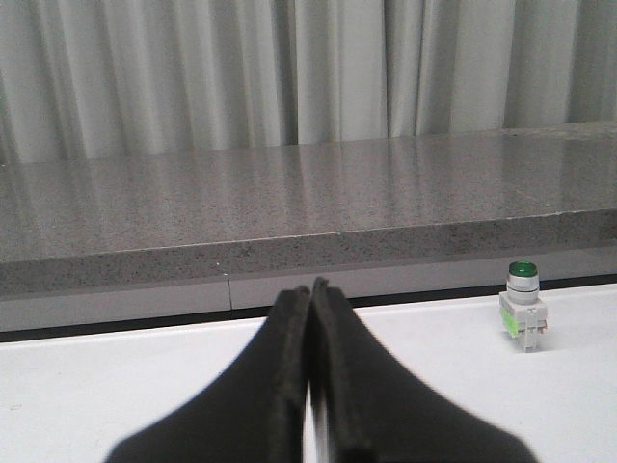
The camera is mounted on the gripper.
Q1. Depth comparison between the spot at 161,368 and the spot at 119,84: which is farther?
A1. The spot at 119,84.

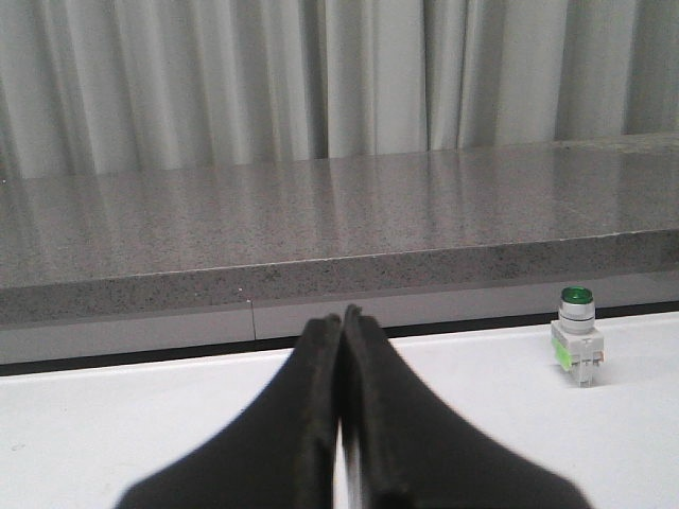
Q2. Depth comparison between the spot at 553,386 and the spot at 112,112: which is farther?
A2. The spot at 112,112.

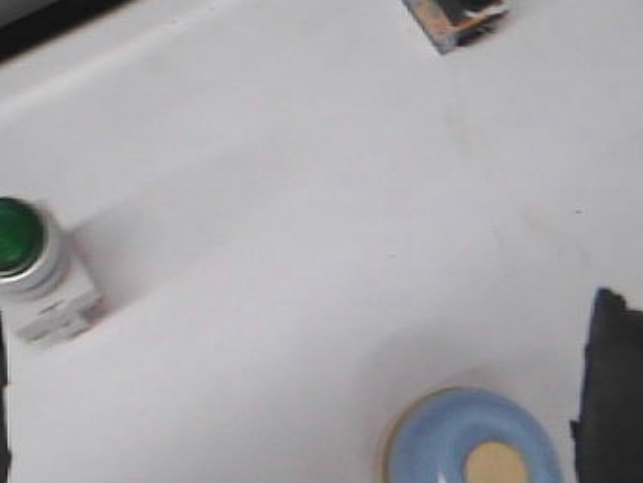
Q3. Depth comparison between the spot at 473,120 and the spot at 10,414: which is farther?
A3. The spot at 473,120.

